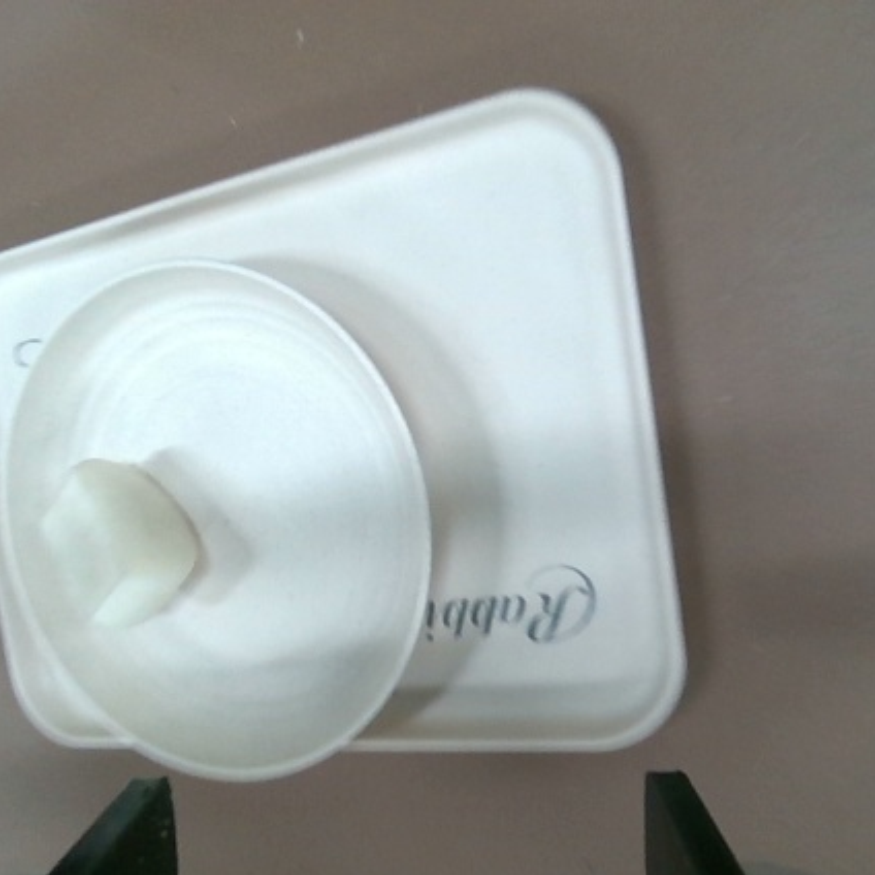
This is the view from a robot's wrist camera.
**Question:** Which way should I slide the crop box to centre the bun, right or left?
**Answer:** left

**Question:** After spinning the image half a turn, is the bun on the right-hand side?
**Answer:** yes

